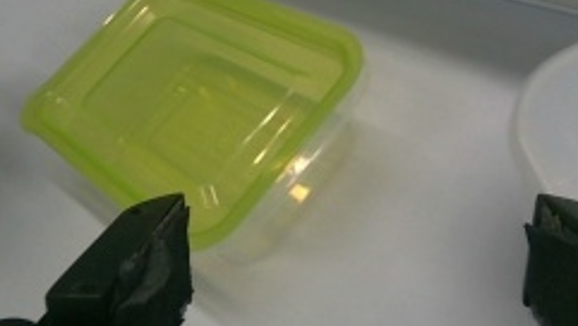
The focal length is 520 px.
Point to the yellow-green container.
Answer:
[195, 106]

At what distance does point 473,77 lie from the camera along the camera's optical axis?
241 millimetres

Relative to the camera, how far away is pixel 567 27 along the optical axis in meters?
0.236

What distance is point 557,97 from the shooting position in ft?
0.485

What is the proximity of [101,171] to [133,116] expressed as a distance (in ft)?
0.124

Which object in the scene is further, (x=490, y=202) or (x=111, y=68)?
(x=111, y=68)

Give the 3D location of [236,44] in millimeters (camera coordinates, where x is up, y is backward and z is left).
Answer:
(55, -249, 24)

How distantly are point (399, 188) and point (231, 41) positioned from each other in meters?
0.104

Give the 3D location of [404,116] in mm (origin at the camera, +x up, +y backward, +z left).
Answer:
(22, -243, -54)

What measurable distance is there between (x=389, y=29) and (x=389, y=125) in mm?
61

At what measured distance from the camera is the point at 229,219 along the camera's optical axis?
0.596 ft

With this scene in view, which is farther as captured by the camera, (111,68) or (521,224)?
(111,68)

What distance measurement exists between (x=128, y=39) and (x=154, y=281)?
218 millimetres

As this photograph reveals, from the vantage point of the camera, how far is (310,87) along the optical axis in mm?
212

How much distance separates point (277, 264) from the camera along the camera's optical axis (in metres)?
0.226

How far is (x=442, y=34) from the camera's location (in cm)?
26.0

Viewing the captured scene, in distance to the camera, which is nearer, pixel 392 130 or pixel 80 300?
pixel 80 300

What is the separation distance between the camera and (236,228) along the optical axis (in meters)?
0.181
